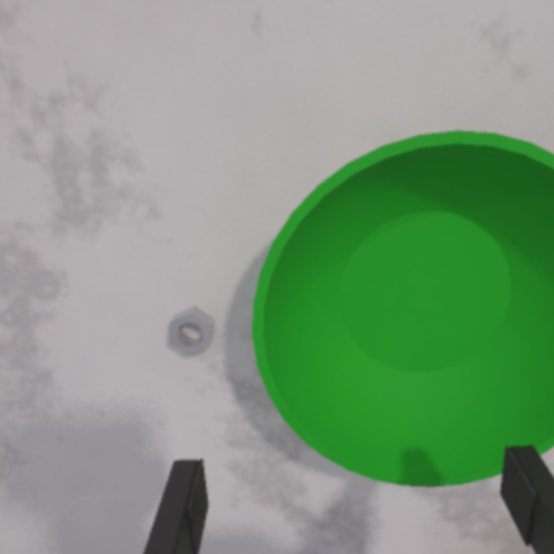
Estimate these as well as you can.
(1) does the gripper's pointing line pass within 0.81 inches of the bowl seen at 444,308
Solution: Nope
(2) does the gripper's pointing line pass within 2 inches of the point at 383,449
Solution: Yep
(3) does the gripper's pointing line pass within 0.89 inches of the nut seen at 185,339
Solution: Nope
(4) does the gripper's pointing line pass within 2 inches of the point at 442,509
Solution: Nope
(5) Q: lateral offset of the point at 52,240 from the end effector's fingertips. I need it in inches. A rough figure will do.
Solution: Just about 3 inches to the left.
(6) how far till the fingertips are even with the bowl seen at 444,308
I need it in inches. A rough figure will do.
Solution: The bowl seen at 444,308 is 2 inches ahead.
